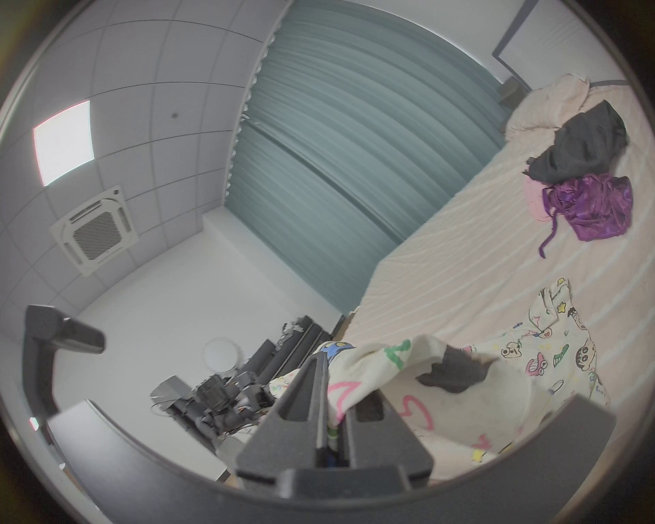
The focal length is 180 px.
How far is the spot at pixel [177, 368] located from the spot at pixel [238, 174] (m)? Somewhere around 2.86 m.
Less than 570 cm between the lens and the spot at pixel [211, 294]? yep
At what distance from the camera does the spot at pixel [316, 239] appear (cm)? About 227 cm.
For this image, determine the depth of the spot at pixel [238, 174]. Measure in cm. It's about 235 cm away.
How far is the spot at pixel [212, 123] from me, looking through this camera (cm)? Depth: 155 cm.
